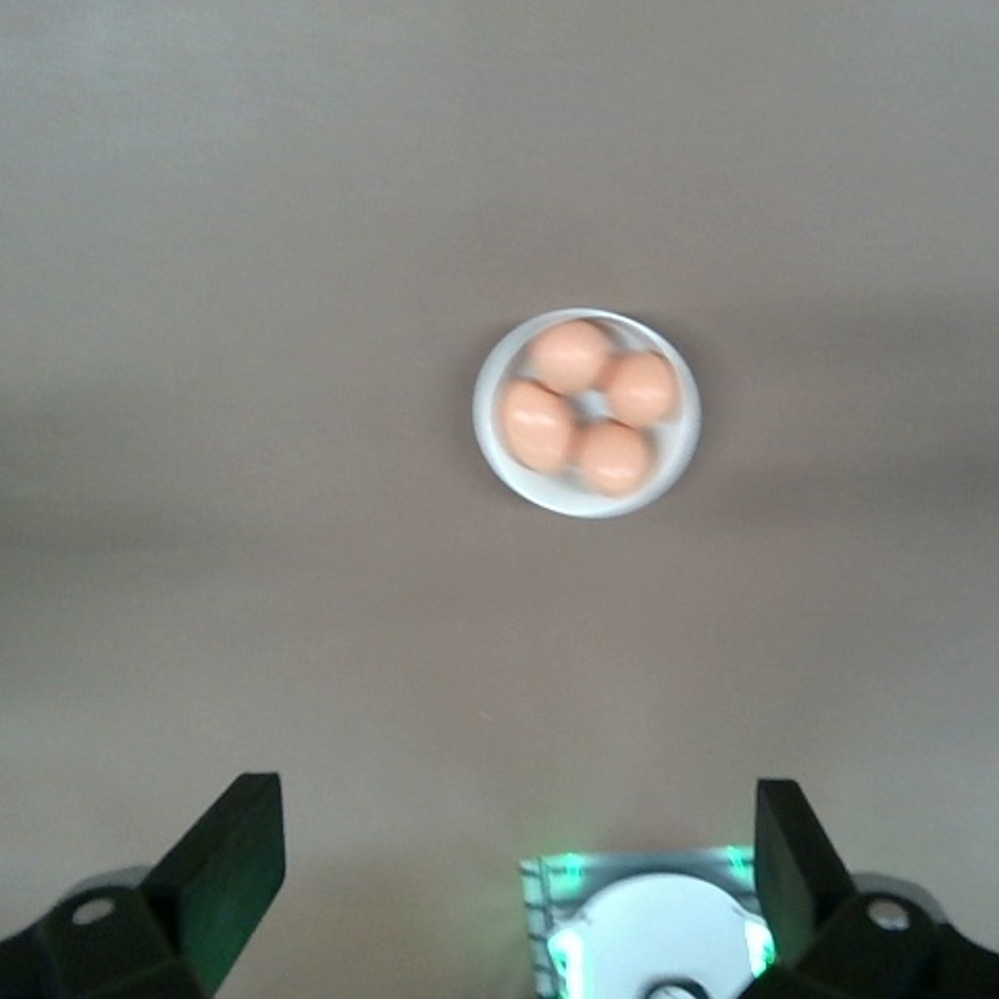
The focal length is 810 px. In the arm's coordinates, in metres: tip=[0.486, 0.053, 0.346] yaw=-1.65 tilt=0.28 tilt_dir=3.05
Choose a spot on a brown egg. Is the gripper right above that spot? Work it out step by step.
Brown egg: at (535, 415)
Going straight down, the gripper lands at: (555, 393)
Gap right in the picture ≈ -0.011 m
Gap up in the picture ≈ -0.011 m
Picture right, in the arm's axes = (cos(yaw), sin(yaw)) = (cos(-1.65), sin(-1.65)) = (-0.079, -0.997)
Picture up, in the arm's axes = (-sin(yaw), cos(yaw)) = (0.997, -0.079)
Move = gap right × picture right + gap up × picture up = -0.011 × (-0.079, -0.997) + (-0.011) × (0.997, -0.079) = (-0.010, 0.012) m
Goal = tip + move = (0.486, 0.053) + (-0.010, 0.012) = (0.476, 0.065) m
Distance to move = √((-0.010)² + 0.012²) = 0.016 m
Lined up (within 0.02 m)? 0.016 < 0.02, so yes
